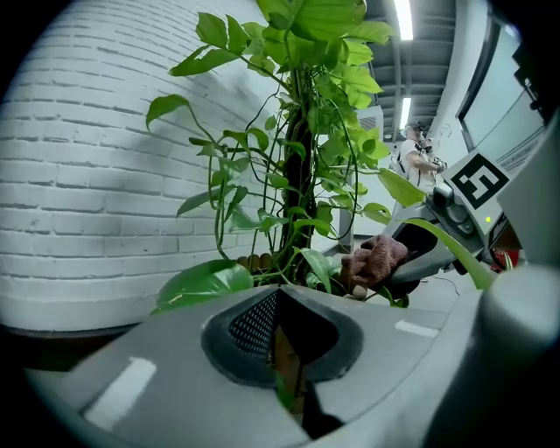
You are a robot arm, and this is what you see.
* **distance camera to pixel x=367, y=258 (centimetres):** 11.7
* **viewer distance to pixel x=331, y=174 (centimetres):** 31.2
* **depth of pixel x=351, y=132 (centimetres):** 38.6
